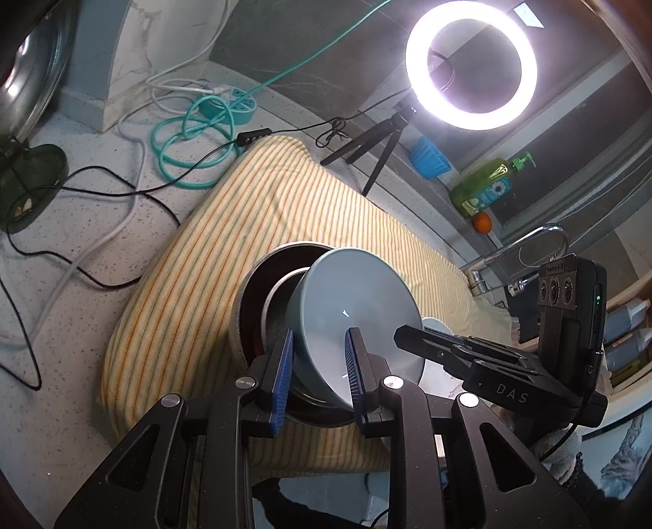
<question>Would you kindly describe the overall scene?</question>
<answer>A stack of bowls rests on a striped cloth on a speckled counter, with black gripper jaws reaching in from the bottom of the view. Behind them are a lit ring light on a tripod, a green bottle and a metal tap, while several cables run across the counter on the left.</answer>
<question>Please report the distance between the lens and the pale blue bowl located at (359, 313).</question>
<answer>18.5 centimeters</answer>
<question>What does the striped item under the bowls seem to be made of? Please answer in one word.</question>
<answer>Fabric</answer>
<question>Estimate the camera's range to the striped cloth located at (261, 228).</question>
<answer>26.8 centimeters</answer>
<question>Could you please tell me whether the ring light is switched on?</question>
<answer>Yes, the ring light is glowing brightly.</answer>
<question>Say whether the spot located at (265, 285) is located less than 8 centimeters from the camera that shot this. Answer yes or no.</question>
<answer>no</answer>
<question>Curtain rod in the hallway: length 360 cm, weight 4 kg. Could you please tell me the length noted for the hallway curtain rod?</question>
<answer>The noted length of the hallway curtain rod is 360 cm.</answer>
